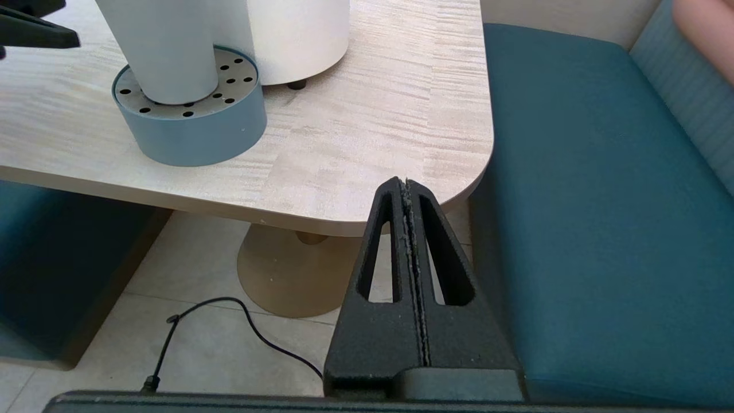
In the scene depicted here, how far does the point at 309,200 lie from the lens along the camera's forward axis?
0.30m

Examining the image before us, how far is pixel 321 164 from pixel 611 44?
1.33 metres

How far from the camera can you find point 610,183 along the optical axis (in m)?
0.79

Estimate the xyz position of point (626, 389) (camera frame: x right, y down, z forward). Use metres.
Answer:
(0.380, 0.266, 0.540)

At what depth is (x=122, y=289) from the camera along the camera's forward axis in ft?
3.19

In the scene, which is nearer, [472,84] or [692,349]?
[472,84]

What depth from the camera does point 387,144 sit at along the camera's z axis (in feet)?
1.17

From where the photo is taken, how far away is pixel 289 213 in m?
0.29

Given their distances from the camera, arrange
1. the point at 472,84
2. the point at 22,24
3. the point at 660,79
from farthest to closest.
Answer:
the point at 660,79 → the point at 472,84 → the point at 22,24

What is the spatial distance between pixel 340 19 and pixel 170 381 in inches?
34.38

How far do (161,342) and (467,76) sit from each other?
36.24 inches

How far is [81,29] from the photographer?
0.47 meters

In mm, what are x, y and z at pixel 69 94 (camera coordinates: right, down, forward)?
(-315, -120, 386)

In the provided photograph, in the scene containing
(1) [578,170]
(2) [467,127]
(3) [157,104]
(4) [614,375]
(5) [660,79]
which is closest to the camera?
(3) [157,104]

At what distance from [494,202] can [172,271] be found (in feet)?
2.86

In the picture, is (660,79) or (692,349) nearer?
(692,349)

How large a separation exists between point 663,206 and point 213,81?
0.87 meters

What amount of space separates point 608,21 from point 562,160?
2.436ft

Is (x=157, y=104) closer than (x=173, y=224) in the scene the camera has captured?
Yes

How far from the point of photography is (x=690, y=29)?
98.1 cm

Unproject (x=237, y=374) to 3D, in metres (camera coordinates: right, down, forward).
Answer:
(-0.309, 0.391, 0.871)

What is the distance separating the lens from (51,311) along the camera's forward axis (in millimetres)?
745

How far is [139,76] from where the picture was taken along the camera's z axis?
0.934 feet
